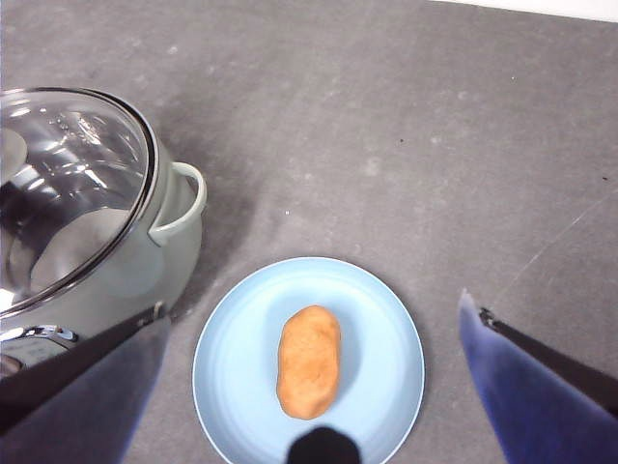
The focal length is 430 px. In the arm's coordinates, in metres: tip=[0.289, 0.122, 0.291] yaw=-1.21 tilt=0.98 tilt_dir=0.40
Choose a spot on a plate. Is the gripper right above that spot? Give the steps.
Plate: at (386, 339)
Spot straight below the gripper: (329, 453)
Gap right in the image ≈ 0.052 m
Gap up in the image ≈ 0.090 m
Image right, in the arm's axes = (cos(yaw), sin(yaw)) = (cos(-1.21), sin(-1.21)) = (0.353, -0.936)
Image up, in the arm's axes = (-sin(yaw), cos(yaw)) = (0.936, 0.353)
Move = gap right · image right + gap up · image up = 0.052 · (0.353, -0.936) + 0.090 · (0.936, 0.353) = (0.103, -0.017) m
Target = tip + move = (0.289, 0.122) + (0.103, -0.017) = (0.392, 0.105) m
Distance to move = √(0.103² + (-0.017)²) = 0.104 m
Lined up (within 0.02 m)? 0.104 ≥ 0.02, so no
